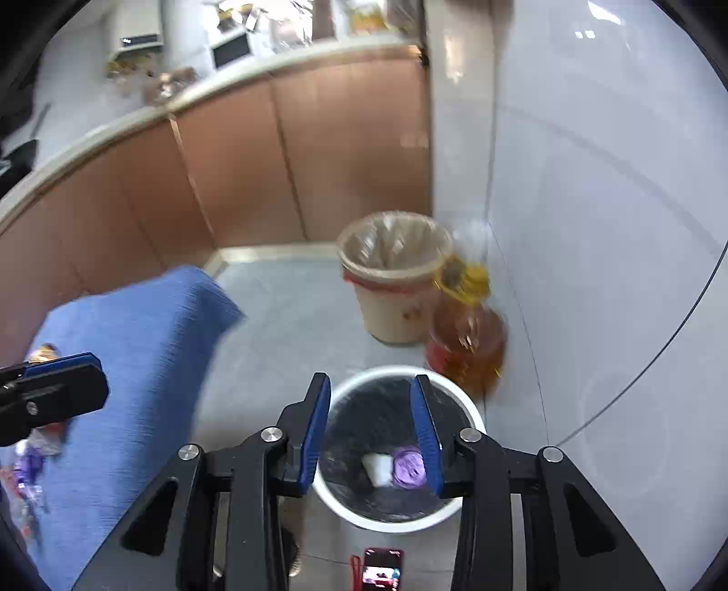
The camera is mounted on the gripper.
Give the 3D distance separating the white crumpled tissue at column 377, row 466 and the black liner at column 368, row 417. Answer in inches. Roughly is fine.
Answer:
~5 inches
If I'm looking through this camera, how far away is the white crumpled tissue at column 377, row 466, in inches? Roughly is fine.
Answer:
~19 inches
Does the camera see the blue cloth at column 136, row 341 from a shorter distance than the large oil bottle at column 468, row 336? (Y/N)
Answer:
Y
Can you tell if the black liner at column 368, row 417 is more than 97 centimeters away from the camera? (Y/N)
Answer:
N
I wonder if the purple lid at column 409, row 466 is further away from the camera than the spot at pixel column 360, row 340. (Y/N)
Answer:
N
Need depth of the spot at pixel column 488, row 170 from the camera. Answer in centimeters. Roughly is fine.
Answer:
~58 centimeters
